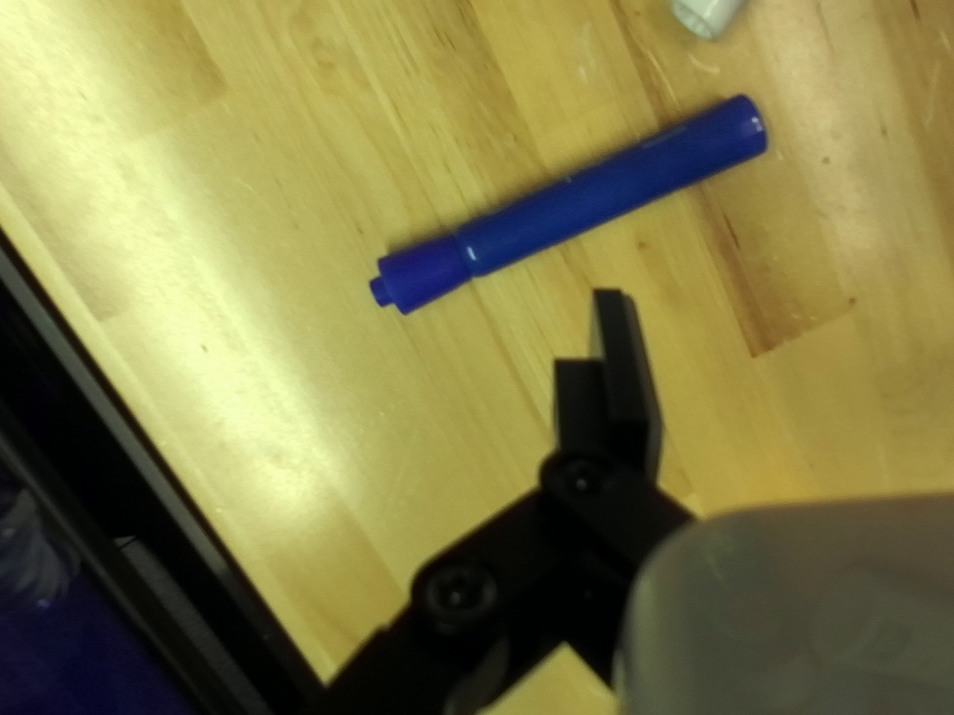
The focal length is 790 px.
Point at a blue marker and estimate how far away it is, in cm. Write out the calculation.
Position in the image: (586, 205)
Edge pixels: (374, 296), (762, 118)
Apparent size = √((762 − 374)² + (296 − 118)²) = 427 px
Actual size ≈ 11.9 cm
Depth = focal length × actual size / apparent size = 790 × 11.9 / 427 = 22.0 cm
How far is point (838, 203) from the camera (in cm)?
24.7
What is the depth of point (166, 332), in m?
0.239
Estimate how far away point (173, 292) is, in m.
0.236
